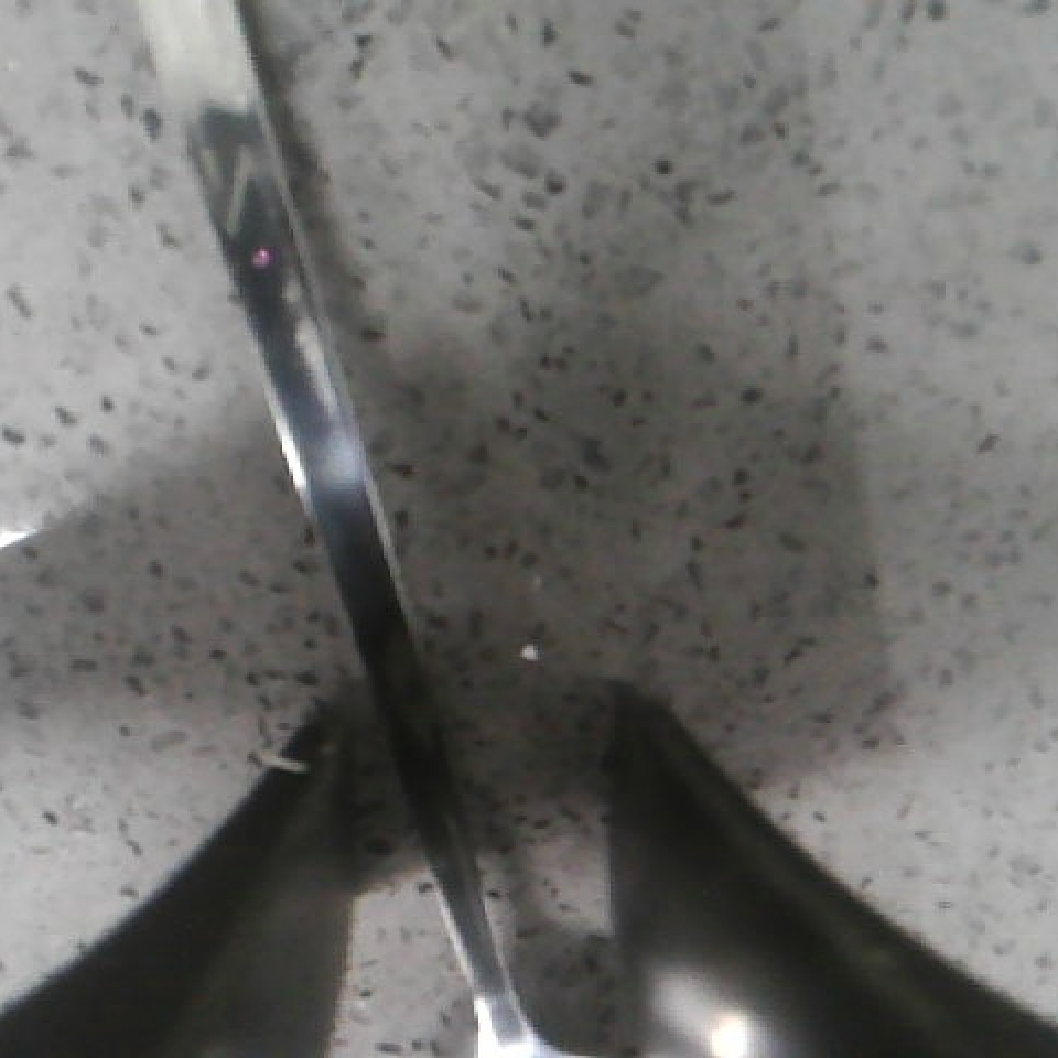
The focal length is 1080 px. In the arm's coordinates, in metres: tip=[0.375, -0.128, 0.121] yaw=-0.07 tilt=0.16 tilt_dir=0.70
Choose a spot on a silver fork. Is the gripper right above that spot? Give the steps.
Silver fork: pixel (206, 65)
Where the gripper would land: (482, 753)
Error right in the picture ~ -0.025 m
Error up in the picture ~ 0.075 m
Picture right, in the arm's axes = (cos(yaw), sin(yaw)) = (cos(-0.07), sin(-0.07)) = (0.998, -0.070)
Picture up, in the arm's axes = (-sin(yaw), cos(yaw)) = (0.070, 0.998)
Move = error right * picture right + error up * picture up = -0.025 * (0.998, -0.070) + 0.075 * (0.070, 0.998) = (-0.020, 0.077) m
New position = tip + move = (0.375, -0.128) + (-0.020, 0.077) = (0.355, -0.051) m
Distance to move = sqrt((-0.020)**2 + 0.077**2) = 0.080 m
Lined up (within 0.02 m)? 0.080 >= 0.02, so no
